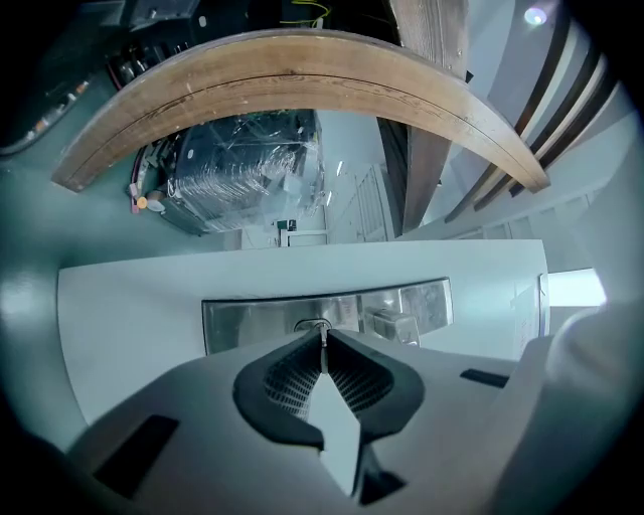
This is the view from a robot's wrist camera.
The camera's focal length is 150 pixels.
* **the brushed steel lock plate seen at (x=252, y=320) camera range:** 15.0 cm
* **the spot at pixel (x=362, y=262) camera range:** 18.6 cm
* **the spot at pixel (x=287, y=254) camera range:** 17.6 cm
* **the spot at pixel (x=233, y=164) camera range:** 58.8 cm
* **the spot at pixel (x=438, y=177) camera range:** 72.7 cm
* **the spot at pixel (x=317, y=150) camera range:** 60.5 cm
